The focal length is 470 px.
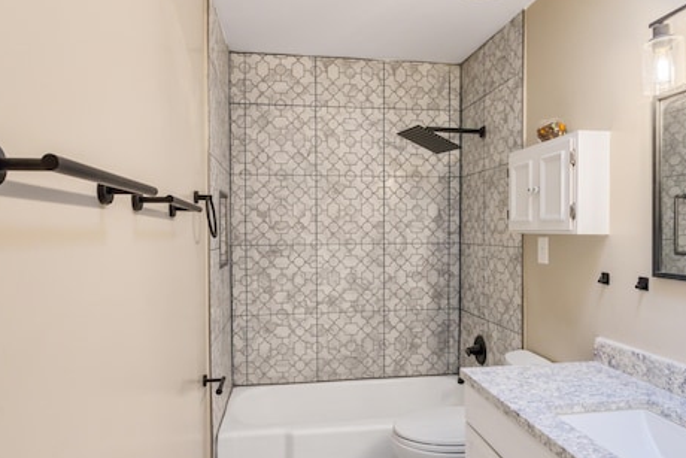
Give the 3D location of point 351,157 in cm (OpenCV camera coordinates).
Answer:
(5, -46, 303)

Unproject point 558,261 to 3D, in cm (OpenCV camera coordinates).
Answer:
(95, 15, 204)

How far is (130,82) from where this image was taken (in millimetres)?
1101

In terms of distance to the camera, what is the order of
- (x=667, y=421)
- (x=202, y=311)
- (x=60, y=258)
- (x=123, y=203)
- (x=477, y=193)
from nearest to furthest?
(x=60, y=258), (x=123, y=203), (x=667, y=421), (x=202, y=311), (x=477, y=193)

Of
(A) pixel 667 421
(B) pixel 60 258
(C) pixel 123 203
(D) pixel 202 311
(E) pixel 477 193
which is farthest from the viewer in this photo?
(E) pixel 477 193

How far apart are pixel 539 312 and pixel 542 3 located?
4.69 ft

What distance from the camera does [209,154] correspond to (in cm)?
216

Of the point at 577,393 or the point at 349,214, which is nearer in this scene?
the point at 577,393

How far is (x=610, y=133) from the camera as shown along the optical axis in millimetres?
1708

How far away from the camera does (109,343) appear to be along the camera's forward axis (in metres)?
0.95

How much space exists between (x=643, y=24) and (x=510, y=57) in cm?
92

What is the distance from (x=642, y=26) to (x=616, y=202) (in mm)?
596

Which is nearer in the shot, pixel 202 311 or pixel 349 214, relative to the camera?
pixel 202 311

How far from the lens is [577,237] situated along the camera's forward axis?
1.91 metres

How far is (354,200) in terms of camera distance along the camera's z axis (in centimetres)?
303

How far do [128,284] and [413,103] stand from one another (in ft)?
7.92

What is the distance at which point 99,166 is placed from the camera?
92cm

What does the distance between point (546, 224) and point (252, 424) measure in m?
1.95

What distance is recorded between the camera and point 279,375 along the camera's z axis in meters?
2.95

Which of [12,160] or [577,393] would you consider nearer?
[12,160]

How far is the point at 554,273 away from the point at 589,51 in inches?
36.3

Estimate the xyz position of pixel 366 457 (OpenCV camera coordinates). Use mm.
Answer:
(121, 1183, 2396)

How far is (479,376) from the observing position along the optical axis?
154cm
